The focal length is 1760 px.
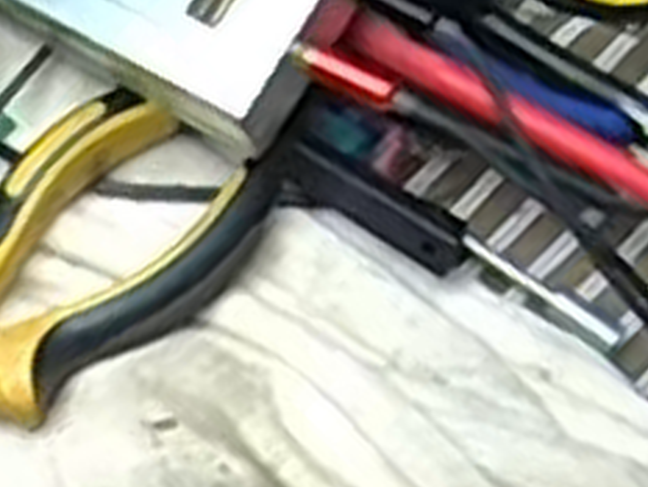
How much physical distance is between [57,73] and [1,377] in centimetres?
8.5

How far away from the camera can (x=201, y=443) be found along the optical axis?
1.308 feet

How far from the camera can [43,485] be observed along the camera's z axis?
1.301 ft

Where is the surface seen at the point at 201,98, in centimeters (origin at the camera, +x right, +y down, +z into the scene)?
(-2.7, -3.2, 39.0)

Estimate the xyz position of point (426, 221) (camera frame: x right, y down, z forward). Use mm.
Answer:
(24, -5, 418)

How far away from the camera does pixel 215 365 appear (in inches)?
15.67

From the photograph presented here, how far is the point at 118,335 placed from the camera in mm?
398

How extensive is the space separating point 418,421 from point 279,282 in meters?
0.054

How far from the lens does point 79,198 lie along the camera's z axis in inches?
16.66

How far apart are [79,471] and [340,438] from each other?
0.059 metres

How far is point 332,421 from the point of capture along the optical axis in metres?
0.395

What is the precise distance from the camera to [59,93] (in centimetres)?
42.9

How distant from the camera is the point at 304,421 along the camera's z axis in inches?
15.56

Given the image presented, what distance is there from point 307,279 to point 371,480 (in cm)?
5.5

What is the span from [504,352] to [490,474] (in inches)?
1.71

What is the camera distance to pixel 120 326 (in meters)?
0.397

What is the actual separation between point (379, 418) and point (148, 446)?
0.171 ft

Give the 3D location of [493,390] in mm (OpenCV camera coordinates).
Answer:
(39, 34, 413)
